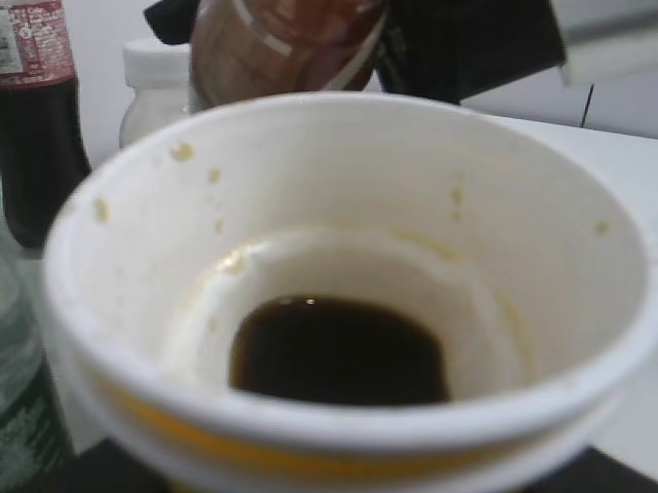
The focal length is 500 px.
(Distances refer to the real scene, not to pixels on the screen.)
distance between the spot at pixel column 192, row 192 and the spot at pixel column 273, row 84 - 0.057 metres
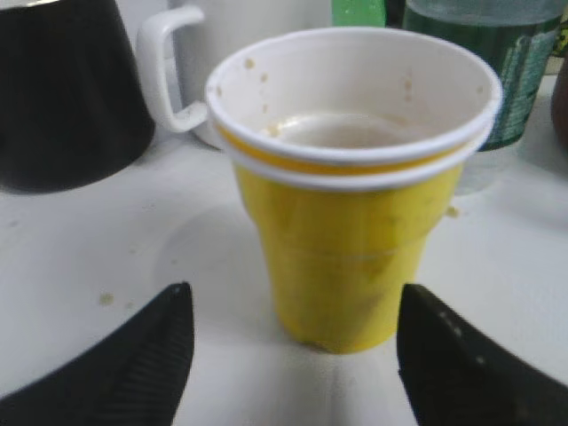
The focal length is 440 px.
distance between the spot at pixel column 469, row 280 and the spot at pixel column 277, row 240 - 0.088 metres
